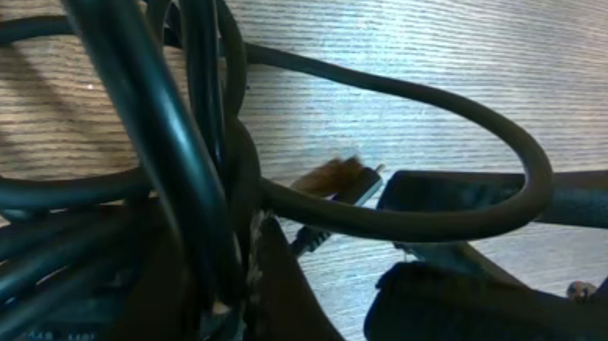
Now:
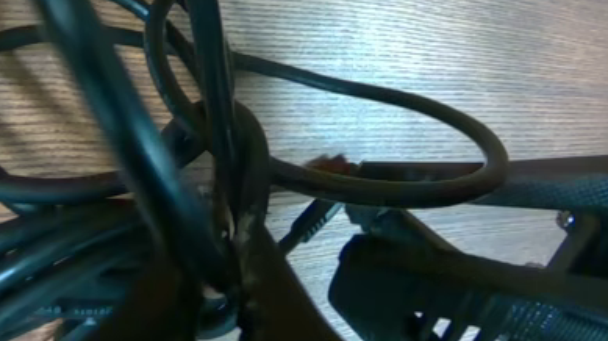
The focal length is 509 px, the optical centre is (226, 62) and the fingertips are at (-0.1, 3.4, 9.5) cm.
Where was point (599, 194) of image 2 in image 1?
out of view
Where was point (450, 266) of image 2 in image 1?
[510, 304]
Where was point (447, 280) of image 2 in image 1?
[507, 321]
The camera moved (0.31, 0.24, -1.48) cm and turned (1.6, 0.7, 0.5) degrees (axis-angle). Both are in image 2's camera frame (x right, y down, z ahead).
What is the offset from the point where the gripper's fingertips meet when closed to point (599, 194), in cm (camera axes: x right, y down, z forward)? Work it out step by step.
Same point in image 1: out of view, so can't triangulate
Estimated depth: about 12.2 cm
Right of the camera: about 9.1 cm
Down from the camera: about 3.2 cm
From the fingertips = (right, down, depth) - fingertips = (9.1, 3.2, 12.2) - (-0.1, 3.4, 9.5) = (9.2, -0.2, 2.7) cm
Between the fingers? no
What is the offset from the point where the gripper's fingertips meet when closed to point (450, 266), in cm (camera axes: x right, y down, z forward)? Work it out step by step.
Same point in image 1: (510, 304)
Lens distortion: small
With the camera's turn undone = (510, 304) rotated by (-1.6, -0.7, -0.5) degrees = (508, 317)
Shift in x = 508 - 450 = 58 px
Pixels from centre = 508 - 226 = 282 px
Depth = (focal length * move right - pixels from centre * move ahead) / shift = (509 * 0.31 - 282 * (-1.48)) / 58 = (157.79 - (-417.36)) / 58 = 575.15 / 58 = 9.9 cm
Right of the camera = (x - centre x) * depth / focal length = (450 - 226) * 9.9 / 509 = 4.4 cm
Down from the camera = (y - centre y) * depth / focal length = (266 - 62) * 9.9 / 509 = 4.0 cm
From the fingertips = (right, down, depth) - fingertips = (4.4, 4.0, 9.9) - (-0.1, 3.4, 9.5) = (4.5, 0.6, 0.4) cm
Between the fingers? maybe
